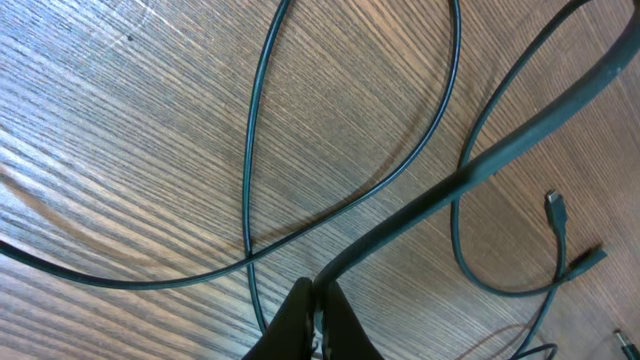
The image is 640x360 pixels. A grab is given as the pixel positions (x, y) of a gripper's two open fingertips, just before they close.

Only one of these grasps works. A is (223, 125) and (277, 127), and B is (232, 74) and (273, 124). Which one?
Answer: A

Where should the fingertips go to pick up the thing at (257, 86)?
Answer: [[222, 93], [284, 106]]

